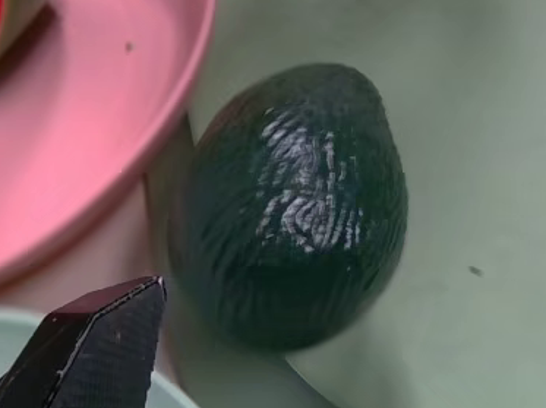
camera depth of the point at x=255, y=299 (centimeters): 12.4
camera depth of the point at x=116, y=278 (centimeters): 17.1
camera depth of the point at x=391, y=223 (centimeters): 13.1
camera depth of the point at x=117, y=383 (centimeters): 8.1
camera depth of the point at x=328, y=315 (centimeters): 12.9
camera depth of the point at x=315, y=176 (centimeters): 12.5
